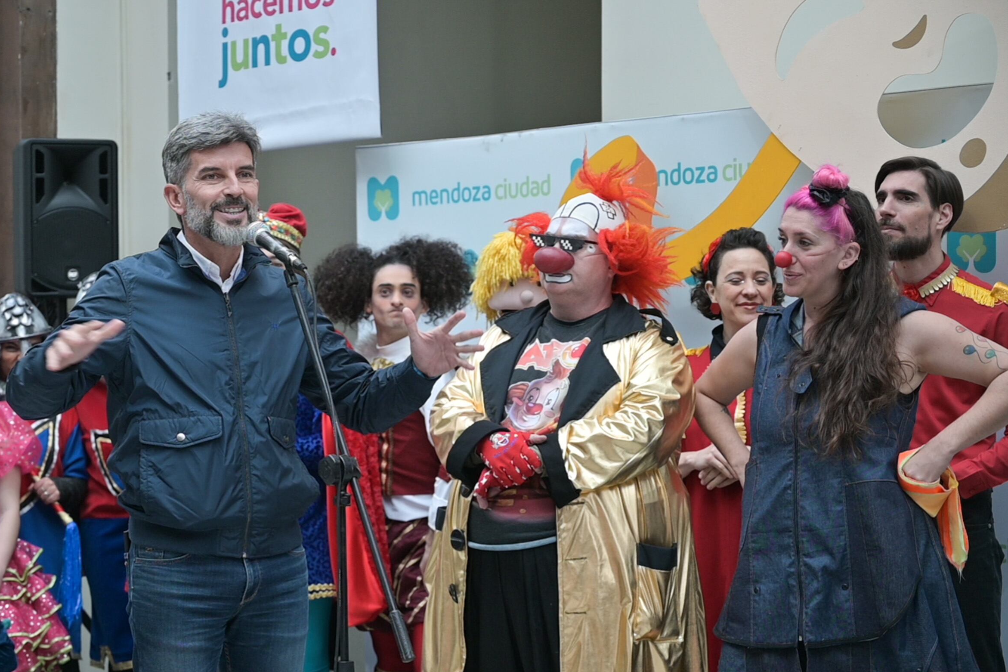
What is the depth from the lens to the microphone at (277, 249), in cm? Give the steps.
Edges: (247, 227), (306, 268)
True size parallel to the image plane ≈ 15.3 cm
Size in the image = √((306 − 247)² + (268 − 227)²) = 72 px
Focal length ≈ 1300 px
Depth = focal length × true size / size in the image = 1300 × 15.3 / 72 = 276.2 cm
